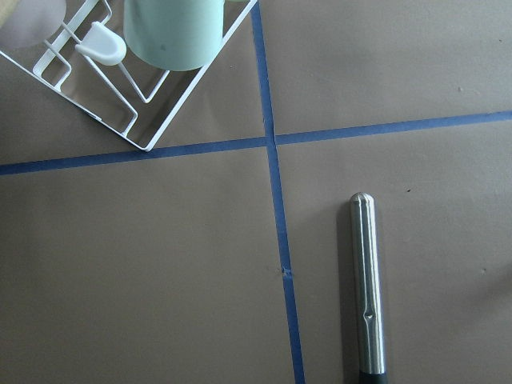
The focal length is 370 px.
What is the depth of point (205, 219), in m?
0.368
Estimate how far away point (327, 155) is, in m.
0.379
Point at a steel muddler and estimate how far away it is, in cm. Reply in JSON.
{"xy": [368, 297], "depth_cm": 35.8}
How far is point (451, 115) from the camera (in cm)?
38.9
